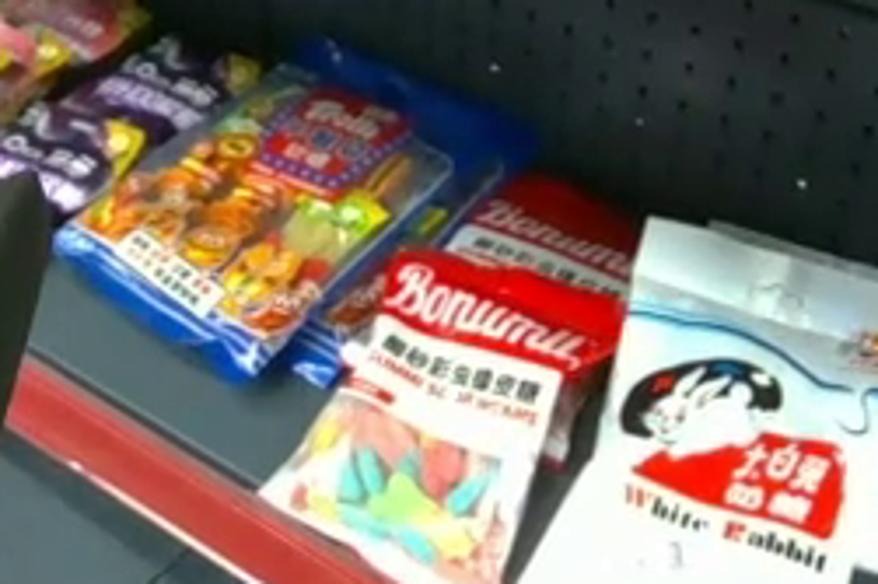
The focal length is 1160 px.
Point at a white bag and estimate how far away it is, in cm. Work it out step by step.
Position in the image: (683, 582)
Endpoints: (602, 427), (877, 507)
Apparent size = √((877 − 602)² + (507 − 427)²) = 286 px
Physical size ≈ 12.2 cm
Depth = focal length × physical size / apparent size = 1160 × 12.2 / 286 = 49.5 cm
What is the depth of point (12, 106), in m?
0.77
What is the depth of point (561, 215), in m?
0.67
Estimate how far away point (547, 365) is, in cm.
54.6
